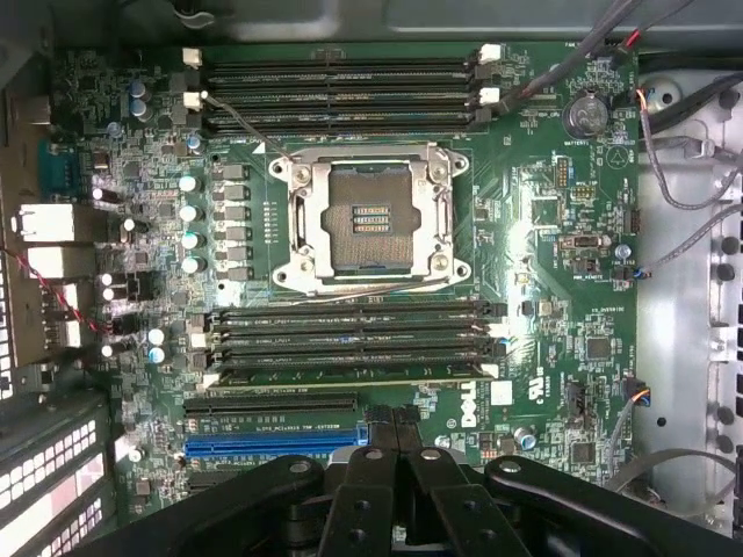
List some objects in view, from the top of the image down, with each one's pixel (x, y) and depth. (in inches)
1. gray cable: [560, 69], 7.7 in
2. gray cable: [651, 151], 8.8 in
3. gray cable: [734, 209], 9.8 in
4. silver CPU socket: [362, 217], 9.3 in
5. green motherboard: [478, 280], 9.6 in
6. black PCIe slot: [259, 326], 9.5 in
7. black PCIe slot: [233, 346], 9.4 in
8. black PCIe slot: [428, 356], 9.5 in
9. black PCIe slot: [329, 402], 9.5 in
10. gray cable: [626, 412], 9.9 in
11. blue PCIe slot: [323, 441], 9.4 in
12. gray cable: [643, 464], 10.0 in
13. black PCIe slot: [197, 482], 9.4 in

